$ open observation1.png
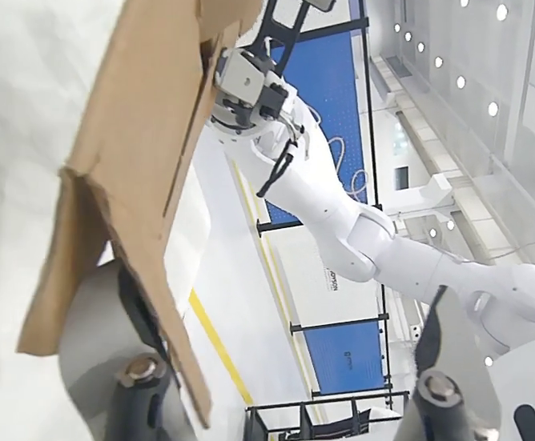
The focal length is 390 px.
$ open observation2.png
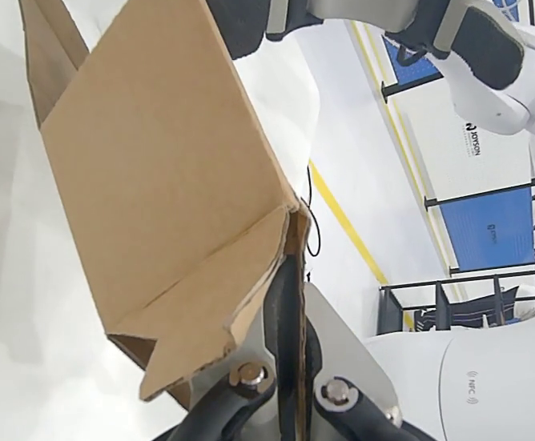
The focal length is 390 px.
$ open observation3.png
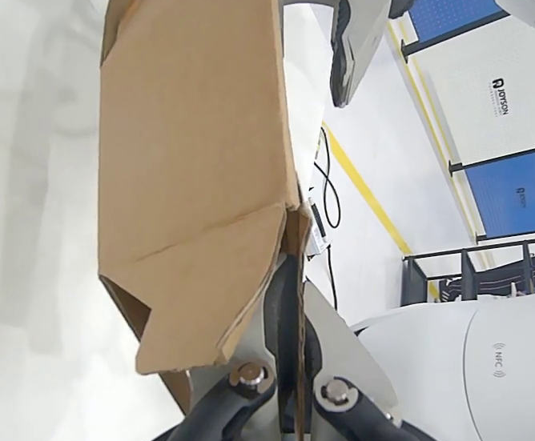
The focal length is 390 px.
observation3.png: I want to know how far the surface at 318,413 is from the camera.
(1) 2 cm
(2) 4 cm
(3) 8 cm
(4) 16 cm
(3)
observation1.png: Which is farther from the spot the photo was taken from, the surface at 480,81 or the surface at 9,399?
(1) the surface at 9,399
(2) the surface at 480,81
(2)
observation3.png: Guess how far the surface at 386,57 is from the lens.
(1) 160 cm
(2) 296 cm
(2)
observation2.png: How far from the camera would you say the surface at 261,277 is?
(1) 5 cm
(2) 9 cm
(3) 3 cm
(2)
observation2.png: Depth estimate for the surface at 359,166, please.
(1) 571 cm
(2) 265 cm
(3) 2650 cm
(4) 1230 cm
(2)
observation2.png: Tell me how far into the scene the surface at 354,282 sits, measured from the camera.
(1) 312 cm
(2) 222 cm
(2)
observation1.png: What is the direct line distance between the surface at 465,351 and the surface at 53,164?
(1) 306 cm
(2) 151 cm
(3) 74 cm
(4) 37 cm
(4)
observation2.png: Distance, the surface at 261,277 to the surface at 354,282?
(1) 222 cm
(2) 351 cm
(1)
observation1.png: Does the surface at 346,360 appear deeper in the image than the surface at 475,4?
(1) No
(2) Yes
(1)
